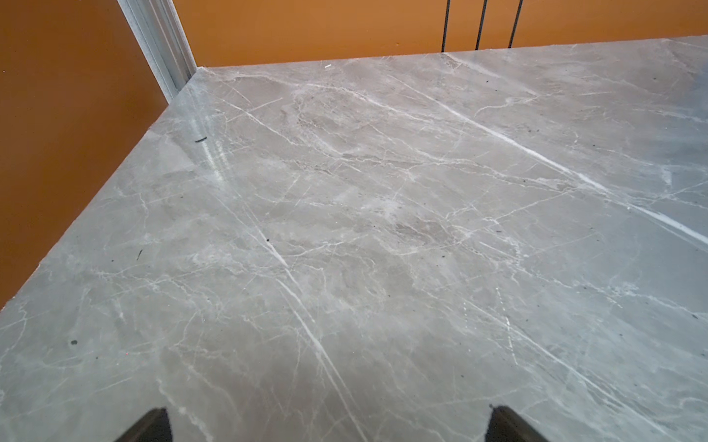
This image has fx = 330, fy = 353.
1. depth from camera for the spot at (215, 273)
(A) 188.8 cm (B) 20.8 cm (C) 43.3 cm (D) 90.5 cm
B
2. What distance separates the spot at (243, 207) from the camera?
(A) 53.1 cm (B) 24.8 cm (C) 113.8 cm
B
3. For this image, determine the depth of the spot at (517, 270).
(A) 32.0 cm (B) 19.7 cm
B
